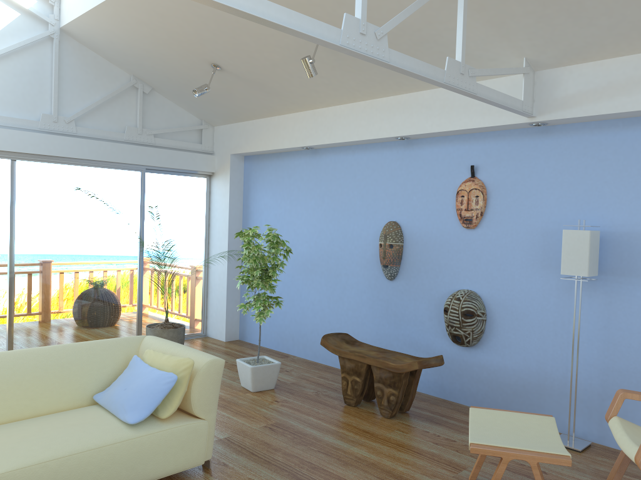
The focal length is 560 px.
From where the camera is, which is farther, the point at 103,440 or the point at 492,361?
the point at 492,361

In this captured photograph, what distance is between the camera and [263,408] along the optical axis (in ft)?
14.0

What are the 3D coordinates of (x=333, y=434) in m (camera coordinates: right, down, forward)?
(0.09, 1.33, 3.78)

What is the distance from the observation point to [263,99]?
5581 mm

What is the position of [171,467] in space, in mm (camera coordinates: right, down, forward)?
(-787, 1208, 2938)

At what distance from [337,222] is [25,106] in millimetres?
3168

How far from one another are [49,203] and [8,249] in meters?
0.57

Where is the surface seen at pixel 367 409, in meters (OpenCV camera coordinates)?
(0.37, 1.32, 4.33)

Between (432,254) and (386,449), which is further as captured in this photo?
(432,254)

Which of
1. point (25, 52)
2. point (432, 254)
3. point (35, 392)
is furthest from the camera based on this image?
point (25, 52)

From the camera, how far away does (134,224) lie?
6.05 metres

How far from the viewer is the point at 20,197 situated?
17.2 feet

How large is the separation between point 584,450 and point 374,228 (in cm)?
247

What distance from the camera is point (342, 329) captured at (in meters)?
5.46

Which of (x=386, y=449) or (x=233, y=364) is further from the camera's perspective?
(x=233, y=364)

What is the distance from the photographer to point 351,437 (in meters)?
3.74

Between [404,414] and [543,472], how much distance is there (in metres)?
1.16

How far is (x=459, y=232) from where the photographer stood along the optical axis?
454cm

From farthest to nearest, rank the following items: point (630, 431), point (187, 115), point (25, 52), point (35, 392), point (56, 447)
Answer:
point (187, 115), point (25, 52), point (35, 392), point (630, 431), point (56, 447)

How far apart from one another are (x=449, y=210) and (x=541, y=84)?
1220 millimetres

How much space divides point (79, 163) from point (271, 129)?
6.51 ft

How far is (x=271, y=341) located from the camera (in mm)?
6235

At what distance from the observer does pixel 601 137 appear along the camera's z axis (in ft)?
12.3
